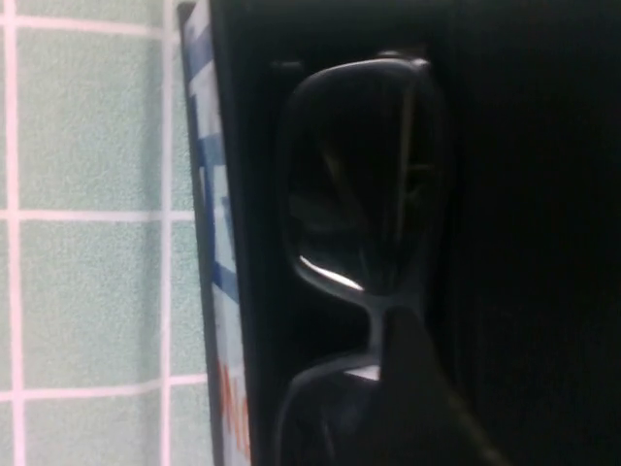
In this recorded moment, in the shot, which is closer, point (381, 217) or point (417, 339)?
point (417, 339)

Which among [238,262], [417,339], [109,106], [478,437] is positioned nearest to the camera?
[478,437]

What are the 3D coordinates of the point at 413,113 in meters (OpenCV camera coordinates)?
(0.026, -0.033, 0.145)

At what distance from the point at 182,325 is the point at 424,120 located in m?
0.091

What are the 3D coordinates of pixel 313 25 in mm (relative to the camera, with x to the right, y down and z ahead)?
(1, -52, 140)

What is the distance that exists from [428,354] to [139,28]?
0.126 meters

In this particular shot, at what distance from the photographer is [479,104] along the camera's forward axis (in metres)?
0.142

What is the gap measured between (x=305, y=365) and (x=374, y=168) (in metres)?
0.052

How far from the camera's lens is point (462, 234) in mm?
143

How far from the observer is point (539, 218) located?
137 mm

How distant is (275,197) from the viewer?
0.466ft

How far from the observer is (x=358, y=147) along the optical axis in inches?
5.69

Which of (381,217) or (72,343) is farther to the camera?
(72,343)

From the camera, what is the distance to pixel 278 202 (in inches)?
5.61

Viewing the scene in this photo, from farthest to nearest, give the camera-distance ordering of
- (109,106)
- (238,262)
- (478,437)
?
1. (109,106)
2. (238,262)
3. (478,437)

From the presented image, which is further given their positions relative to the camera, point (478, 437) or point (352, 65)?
point (352, 65)

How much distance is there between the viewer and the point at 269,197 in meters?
0.141

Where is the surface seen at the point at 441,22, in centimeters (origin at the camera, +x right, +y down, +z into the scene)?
(3.2, -5.4, 14.3)

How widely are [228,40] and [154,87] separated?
4.0 cm

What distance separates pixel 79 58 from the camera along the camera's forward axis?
16.0cm

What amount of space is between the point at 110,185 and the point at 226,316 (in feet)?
0.166

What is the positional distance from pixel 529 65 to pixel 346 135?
0.045 m

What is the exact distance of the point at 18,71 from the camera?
156 millimetres
